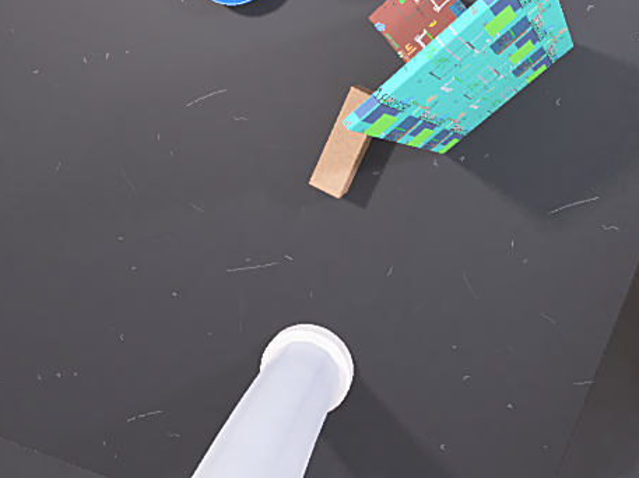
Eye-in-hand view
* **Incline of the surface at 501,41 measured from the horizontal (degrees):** 76°
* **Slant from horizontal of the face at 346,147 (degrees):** 0°
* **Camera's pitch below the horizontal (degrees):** 69°
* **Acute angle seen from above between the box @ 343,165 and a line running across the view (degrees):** 66°
